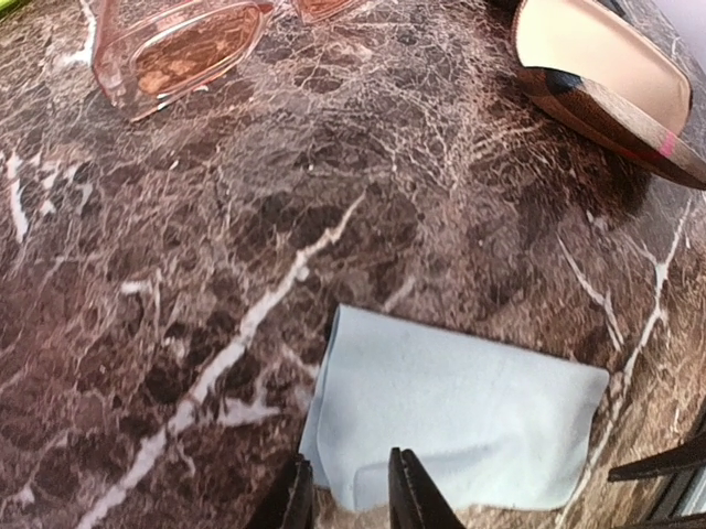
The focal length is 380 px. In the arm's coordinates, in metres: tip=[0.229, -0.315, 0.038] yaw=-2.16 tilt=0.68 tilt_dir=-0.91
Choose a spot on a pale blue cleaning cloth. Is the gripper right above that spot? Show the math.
Pale blue cleaning cloth: pixel (493, 416)
Where the gripper would land: (332, 443)
Error right in the image ≈ 0.065 m
Error up in the image ≈ 0.003 m
Image right, in the arm's axes = (cos(yaw), sin(yaw)) = (cos(-2.16), sin(-2.16)) = (-0.556, -0.831)
Image up, in the arm's axes = (-sin(yaw), cos(yaw)) = (0.831, -0.556)
Move = error right × image right + error up × image up = 0.065 × (-0.556, -0.831) + 0.003 × (0.831, -0.556) = (-0.034, -0.056) m
Target = tip + move = (0.229, -0.315) + (-0.034, -0.056) = (0.195, -0.371) m
Length of the move = √((-0.034)² + (-0.056)²) = 0.066 m
Lined up (within 0.02 m)? 0.066 ≥ 0.02, so no
